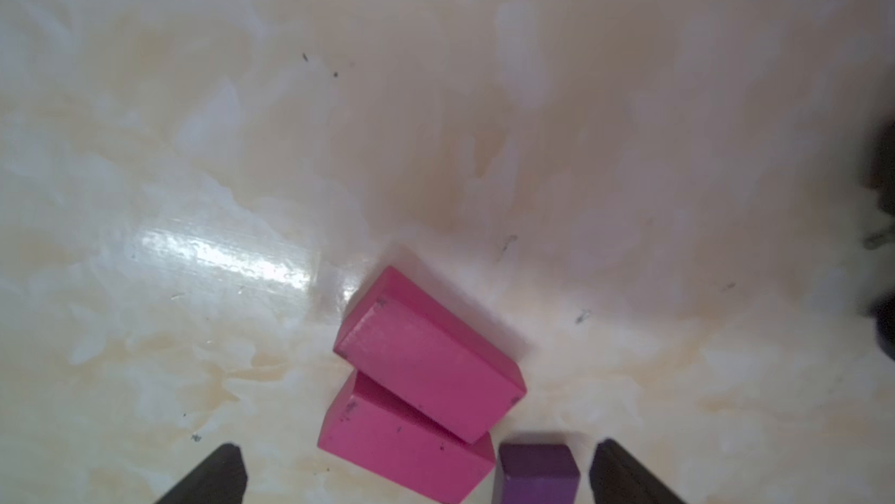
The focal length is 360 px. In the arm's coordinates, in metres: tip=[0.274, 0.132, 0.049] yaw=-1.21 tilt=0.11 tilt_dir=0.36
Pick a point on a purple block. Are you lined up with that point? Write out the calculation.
Purple block: at (536, 473)
Where the gripper would land: (413, 390)
Gap right in the picture: about 0.047 m
Gap up in the picture: about -0.039 m
Picture right, in the arm's axes = (cos(yaw), sin(yaw)) = (cos(-1.21), sin(-1.21)) = (0.353, -0.936)
Picture up, in the arm's axes = (-sin(yaw), cos(yaw)) = (0.936, 0.353)
Move = gap right * picture right + gap up * picture up = 0.047 * (0.353, -0.936) + (-0.039) * (0.936, 0.353) = (-0.020, -0.058) m
Target = tip + move = (0.274, 0.132) + (-0.020, -0.058) = (0.254, 0.074) m
Length of the move = sqrt((-0.020)^2 + (-0.058)^2) = 0.061 m
Lined up (within 0.02 m)? 0.061 >= 0.02, so no
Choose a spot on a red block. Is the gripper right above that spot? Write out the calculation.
Red block: at (374, 430)
Where the gripper would land: (413, 390)
Gap right in the picture: about -0.014 m
Gap up in the picture: about -0.016 m
Picture right, in the arm's axes = (cos(yaw), sin(yaw)) = (cos(-1.21), sin(-1.21)) = (0.353, -0.936)
Picture up, in the arm's axes = (-sin(yaw), cos(yaw)) = (0.936, 0.353)
Move = gap right * picture right + gap up * picture up = -0.014 * (0.353, -0.936) + (-0.016) * (0.936, 0.353) = (-0.020, 0.007) m
Target = tip + move = (0.274, 0.132) + (-0.020, 0.007) = (0.254, 0.139) m
Length of the move = sqrt((-0.020)^2 + 0.007^2) = 0.021 m
Lined up (within 0.02 m)? 0.021 >= 0.02, so no
